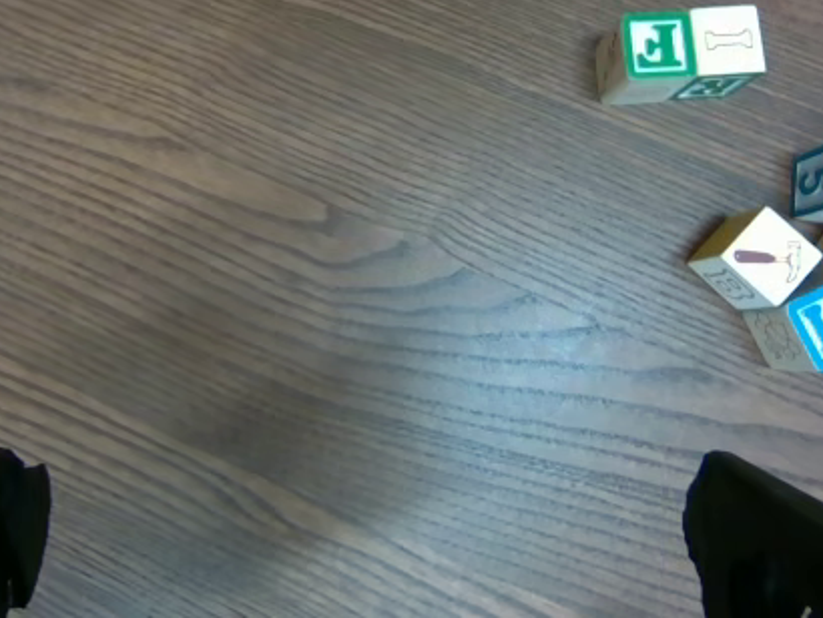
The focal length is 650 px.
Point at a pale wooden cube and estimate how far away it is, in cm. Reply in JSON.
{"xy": [755, 257], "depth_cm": 26.5}
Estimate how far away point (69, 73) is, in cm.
31.0
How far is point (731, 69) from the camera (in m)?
0.27
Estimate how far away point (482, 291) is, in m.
0.29
